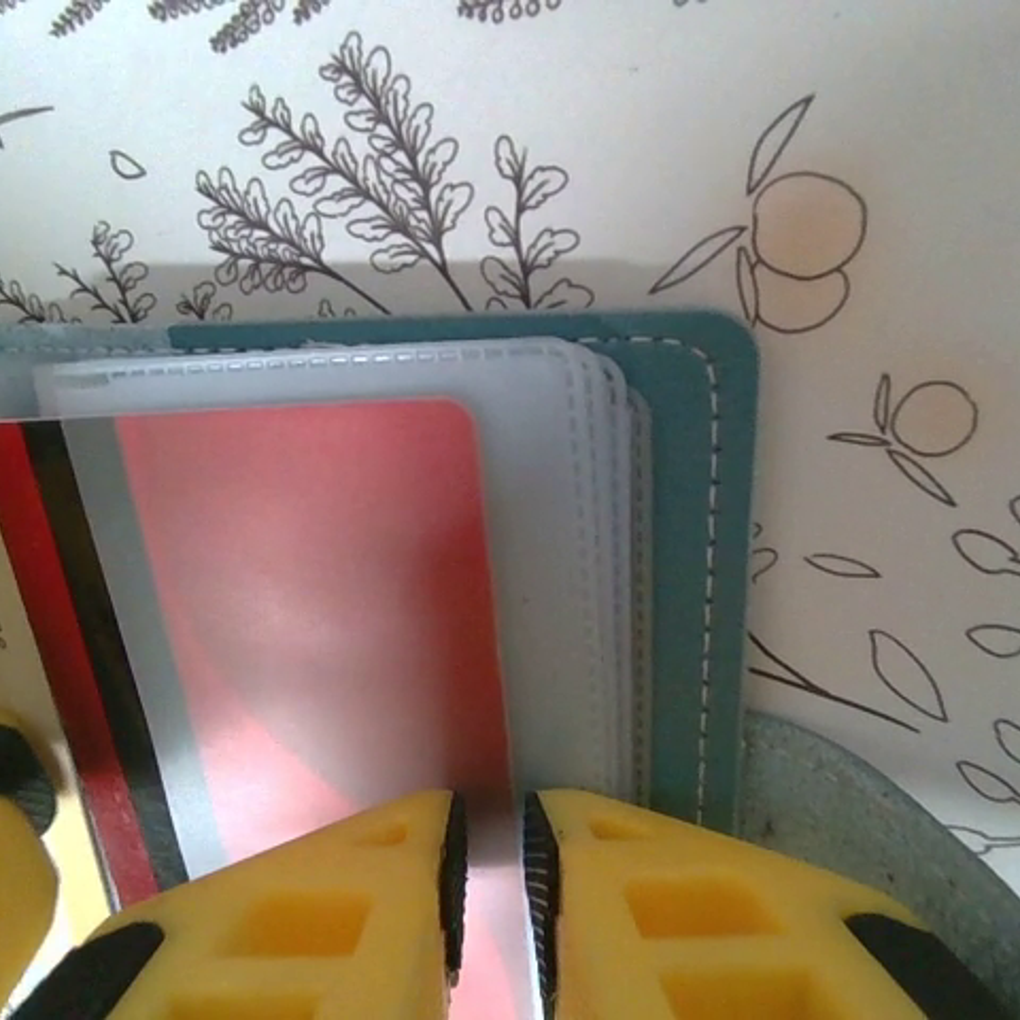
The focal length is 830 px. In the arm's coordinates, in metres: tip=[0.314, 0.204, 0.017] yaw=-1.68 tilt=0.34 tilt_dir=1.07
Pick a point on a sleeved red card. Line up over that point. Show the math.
Sleeved red card: at (334, 638)
Going straight down, the gripper lands at: (501, 825)
Gap right in the picture ≈ -0.016 m
Gap up in the picture ≈ 0.024 m
Picture right, in the arm's axes = (cos(yaw), sin(yaw)) = (cos(-1.68), sin(-1.68)) = (-0.109, -0.994)
Picture up, in the arm's axes = (-sin(yaw), cos(yaw)) = (0.994, -0.109)
Move = gap right × picture right + gap up × picture up = -0.016 × (-0.109, -0.994) + 0.024 × (0.994, -0.109) = (0.026, 0.013) m
Target = tip + move = (0.314, 0.204) + (0.026, 0.013) = (0.340, 0.217) m
Length of the move = √(0.026² + 0.013²) = 0.029 m
Already lined up (within 0.02 m)? 0.029 ≥ 0.02, so no
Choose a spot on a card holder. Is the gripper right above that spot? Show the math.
Card holder: at (706, 555)
Going straight down, the gripper lands at: (501, 825)
Gap right in the picture ≈ 0.020 m
Gap up in the picture ≈ 0.034 m
Picture right, in the arm's axes = (cos(yaw), sin(yaw)) = (cos(-1.68), sin(-1.68)) = (-0.109, -0.994)
Picture up, in the arm's axes = (-sin(yaw), cos(yaw)) = (0.994, -0.109)
Move = gap right × picture right + gap up × picture up = 0.020 × (-0.109, -0.994) + 0.034 × (0.994, -0.109) = (0.032, -0.024) m
Target = tip + move = (0.314, 0.204) + (0.032, -0.024) = (0.346, 0.180) m
Length of the move = √(0.032² + (-0.024)²) = 0.040 m
Lined up (within 0.02 m)? 0.040 ≥ 0.02, so no
